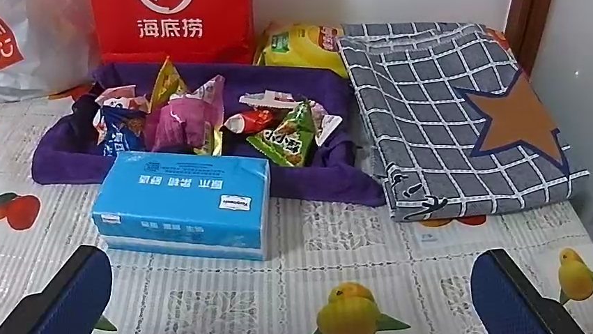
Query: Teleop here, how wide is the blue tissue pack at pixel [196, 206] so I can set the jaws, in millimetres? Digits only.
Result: 93
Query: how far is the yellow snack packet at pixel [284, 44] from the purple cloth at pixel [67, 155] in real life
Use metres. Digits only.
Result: 0.339
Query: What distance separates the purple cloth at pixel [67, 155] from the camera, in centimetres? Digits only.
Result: 43.1
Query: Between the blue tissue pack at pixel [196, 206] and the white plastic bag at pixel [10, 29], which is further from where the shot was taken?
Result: white plastic bag
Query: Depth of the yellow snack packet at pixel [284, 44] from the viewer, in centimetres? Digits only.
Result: 61.9
